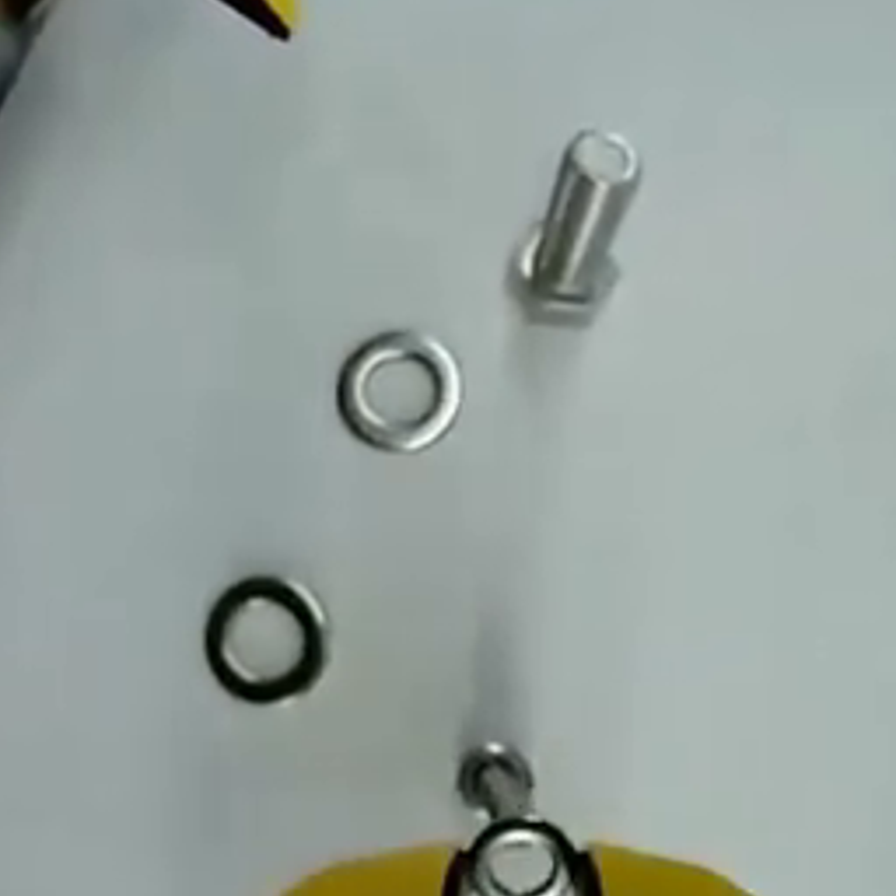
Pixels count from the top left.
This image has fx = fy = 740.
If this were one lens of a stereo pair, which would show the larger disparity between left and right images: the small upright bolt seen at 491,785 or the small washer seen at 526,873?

The small washer.

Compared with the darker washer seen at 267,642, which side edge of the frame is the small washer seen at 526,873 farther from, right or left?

Left.

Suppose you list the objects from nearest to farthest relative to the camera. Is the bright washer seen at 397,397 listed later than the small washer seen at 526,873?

Yes.

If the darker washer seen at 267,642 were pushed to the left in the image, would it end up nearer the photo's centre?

No.

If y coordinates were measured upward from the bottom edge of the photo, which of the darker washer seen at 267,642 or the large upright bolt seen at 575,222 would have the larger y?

The large upright bolt.

